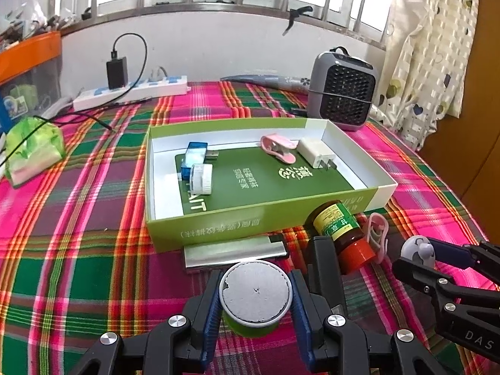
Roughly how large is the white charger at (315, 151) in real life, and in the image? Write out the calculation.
Actual span ~ 4.8 cm
Edges: (302, 137), (329, 166)
Apparent span = sqrt((329 - 302)**2 + (166 - 137)**2) = 40 px
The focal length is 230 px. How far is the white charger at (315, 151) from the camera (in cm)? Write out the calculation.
Distance from the camera = focal length * actual span / apparent span = 230 * 4.8 / 40 = 27.6 cm
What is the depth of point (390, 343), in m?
0.064
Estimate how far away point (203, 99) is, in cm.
39.3
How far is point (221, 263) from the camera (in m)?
0.159
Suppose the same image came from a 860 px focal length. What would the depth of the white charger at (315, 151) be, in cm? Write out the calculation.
Distance from the camera = focal length * actual span / apparent span = 860 * 4.8 / 40 = 103.2 cm
